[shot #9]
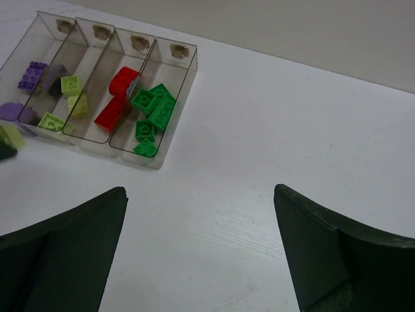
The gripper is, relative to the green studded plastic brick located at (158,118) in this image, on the right.
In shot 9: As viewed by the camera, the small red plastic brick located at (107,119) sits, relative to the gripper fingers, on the left.
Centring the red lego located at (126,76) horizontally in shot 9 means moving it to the right.
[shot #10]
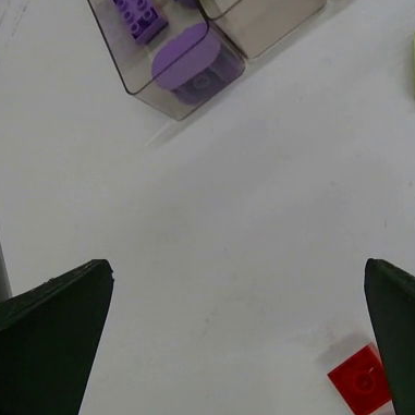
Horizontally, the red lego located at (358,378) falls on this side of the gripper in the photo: right
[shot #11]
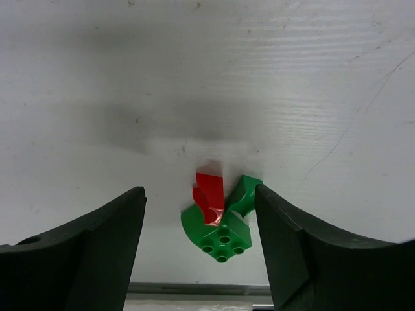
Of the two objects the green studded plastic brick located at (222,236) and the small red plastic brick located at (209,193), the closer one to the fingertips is the small red plastic brick.
